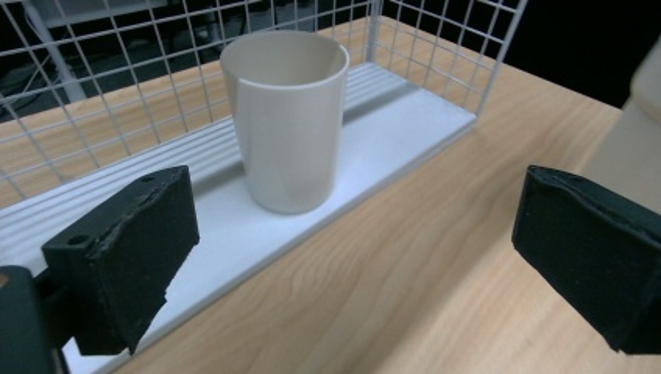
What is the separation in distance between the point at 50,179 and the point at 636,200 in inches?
17.26

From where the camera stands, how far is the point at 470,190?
11.60 inches

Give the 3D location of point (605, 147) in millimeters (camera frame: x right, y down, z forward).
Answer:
(202, -30, 247)

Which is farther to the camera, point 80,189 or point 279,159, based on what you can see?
point 80,189

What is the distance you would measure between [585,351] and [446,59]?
0.395m

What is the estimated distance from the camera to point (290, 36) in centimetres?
22.2

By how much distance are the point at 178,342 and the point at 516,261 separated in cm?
23.2

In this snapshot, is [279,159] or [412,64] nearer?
[279,159]

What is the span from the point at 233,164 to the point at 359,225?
0.380 ft

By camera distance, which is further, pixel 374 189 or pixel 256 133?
pixel 374 189

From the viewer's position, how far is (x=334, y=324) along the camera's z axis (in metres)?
0.205

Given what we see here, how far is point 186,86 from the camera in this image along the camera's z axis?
383 mm

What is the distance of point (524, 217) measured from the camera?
0.271ft

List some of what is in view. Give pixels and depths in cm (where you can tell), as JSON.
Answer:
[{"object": "cream cup", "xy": [286, 117], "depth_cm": 18.8}, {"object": "rack", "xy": [437, 47]}]

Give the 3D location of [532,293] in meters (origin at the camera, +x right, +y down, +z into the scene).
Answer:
(0.137, 0.072, 0.228)

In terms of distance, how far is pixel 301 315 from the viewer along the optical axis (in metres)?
0.208

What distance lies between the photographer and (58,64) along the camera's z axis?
4.769 ft

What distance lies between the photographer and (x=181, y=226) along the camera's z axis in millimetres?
82
